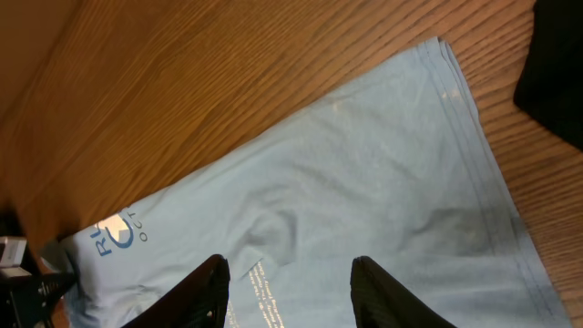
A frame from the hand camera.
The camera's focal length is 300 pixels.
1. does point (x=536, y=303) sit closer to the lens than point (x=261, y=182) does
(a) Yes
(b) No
a
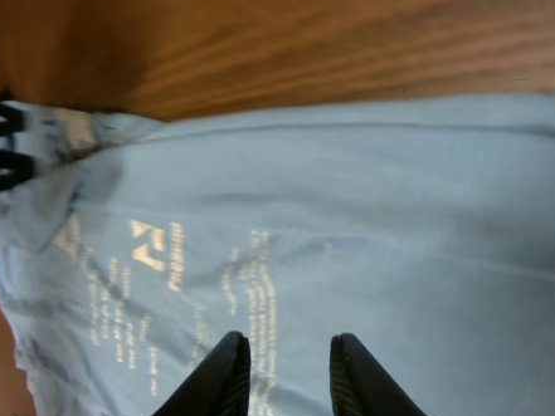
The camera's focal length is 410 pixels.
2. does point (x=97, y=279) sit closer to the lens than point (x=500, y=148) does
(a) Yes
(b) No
b
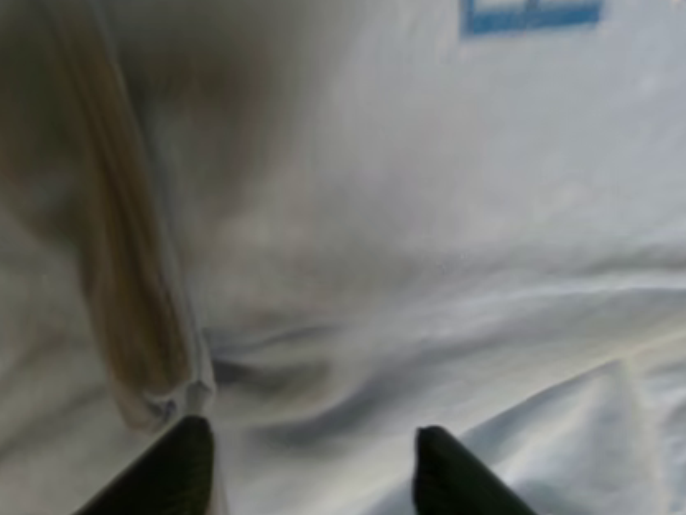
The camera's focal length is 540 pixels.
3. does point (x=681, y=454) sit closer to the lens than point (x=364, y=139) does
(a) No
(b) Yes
a
